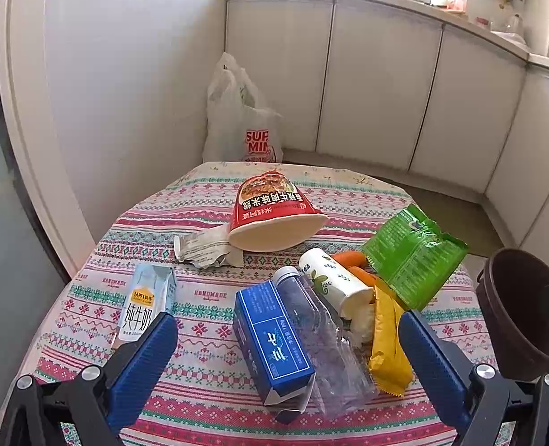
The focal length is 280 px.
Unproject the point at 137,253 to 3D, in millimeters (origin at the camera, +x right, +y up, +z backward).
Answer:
(-212, -44, -386)

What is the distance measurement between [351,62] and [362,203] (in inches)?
26.19

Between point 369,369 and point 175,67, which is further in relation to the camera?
point 175,67

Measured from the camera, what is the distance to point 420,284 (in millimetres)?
294

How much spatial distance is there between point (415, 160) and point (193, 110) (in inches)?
35.12

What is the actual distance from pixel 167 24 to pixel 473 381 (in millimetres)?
860

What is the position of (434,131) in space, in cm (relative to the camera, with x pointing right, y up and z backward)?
(63.9, 38.2, -93.2)

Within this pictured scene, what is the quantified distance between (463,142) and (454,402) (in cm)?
119.1

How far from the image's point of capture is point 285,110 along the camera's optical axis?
104.4cm

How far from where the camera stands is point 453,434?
0.183 meters

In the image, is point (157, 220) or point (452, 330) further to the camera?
point (157, 220)

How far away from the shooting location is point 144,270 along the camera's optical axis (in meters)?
0.315

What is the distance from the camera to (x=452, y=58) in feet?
2.407

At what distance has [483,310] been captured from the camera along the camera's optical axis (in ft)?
1.076

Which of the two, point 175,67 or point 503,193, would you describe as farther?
point 503,193

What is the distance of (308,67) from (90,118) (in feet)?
2.561

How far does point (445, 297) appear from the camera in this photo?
13.14 inches

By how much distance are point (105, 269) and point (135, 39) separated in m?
0.527

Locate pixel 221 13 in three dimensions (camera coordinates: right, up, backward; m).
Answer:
(-0.211, 0.797, -0.806)

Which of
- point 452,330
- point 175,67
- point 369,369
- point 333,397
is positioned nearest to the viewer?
point 333,397

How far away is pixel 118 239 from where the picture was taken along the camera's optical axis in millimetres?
409

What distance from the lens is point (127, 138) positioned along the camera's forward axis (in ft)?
1.908

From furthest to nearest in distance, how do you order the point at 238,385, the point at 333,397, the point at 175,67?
1. the point at 175,67
2. the point at 238,385
3. the point at 333,397
